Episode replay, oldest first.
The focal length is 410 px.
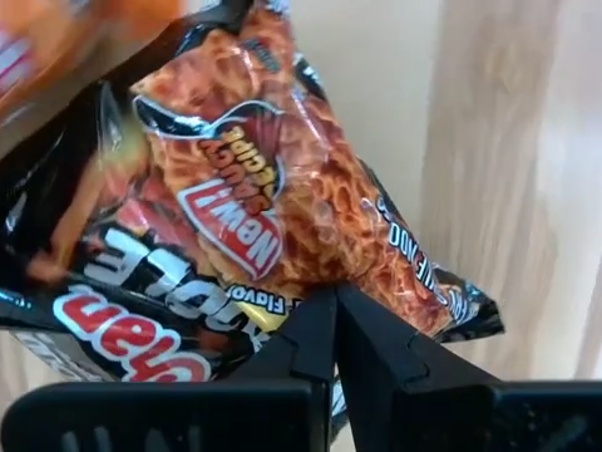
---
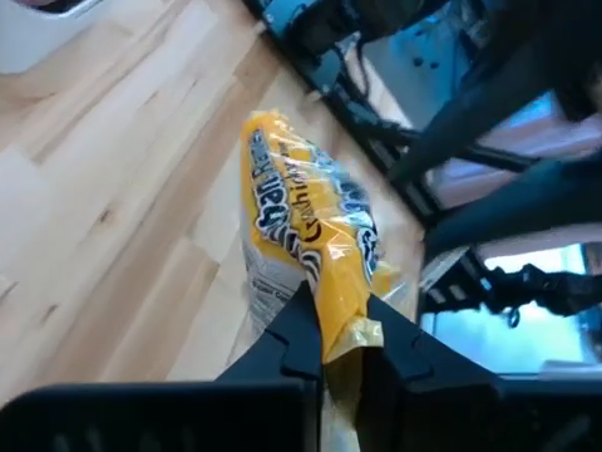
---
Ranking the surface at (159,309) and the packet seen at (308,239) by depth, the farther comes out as the surface at (159,309).
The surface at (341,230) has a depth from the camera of 98 mm.
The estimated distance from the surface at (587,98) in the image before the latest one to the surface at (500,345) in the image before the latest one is 100 mm.
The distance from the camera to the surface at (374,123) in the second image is 579 mm.
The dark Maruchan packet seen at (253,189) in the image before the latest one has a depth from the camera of 96 mm.
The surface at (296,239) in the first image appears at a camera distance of 98 mm.
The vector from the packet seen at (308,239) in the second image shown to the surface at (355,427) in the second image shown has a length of 42 mm.
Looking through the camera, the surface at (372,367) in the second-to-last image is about 68 mm away.
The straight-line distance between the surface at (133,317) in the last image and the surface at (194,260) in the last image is 71 mm.
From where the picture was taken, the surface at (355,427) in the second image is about 83 mm away.
